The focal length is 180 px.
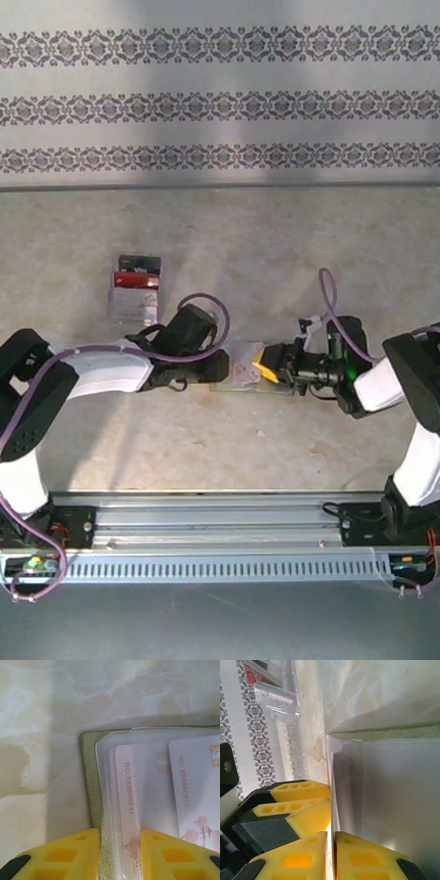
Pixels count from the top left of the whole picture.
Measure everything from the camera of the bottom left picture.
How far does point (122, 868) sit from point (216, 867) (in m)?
0.05

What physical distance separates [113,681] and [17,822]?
8.8cm

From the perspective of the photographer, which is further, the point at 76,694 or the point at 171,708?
the point at 171,708

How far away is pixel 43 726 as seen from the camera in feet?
0.29

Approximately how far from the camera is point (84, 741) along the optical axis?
95 mm

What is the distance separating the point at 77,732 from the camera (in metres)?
0.09

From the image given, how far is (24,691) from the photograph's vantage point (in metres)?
0.09

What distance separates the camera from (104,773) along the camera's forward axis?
0.10m

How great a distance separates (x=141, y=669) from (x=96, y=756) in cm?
6.1

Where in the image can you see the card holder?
(87, 783)

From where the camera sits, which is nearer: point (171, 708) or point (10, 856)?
point (10, 856)

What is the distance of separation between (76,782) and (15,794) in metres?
0.03

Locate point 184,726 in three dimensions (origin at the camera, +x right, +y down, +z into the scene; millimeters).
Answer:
(50, -29, 119)

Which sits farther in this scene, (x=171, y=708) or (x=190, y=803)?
(x=171, y=708)

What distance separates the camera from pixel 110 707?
0.10 metres

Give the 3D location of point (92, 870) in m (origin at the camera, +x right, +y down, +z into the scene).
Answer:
(-0.008, 0.043, 0.077)

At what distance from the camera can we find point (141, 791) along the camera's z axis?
94 mm

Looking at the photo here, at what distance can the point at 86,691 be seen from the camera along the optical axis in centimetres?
9.6
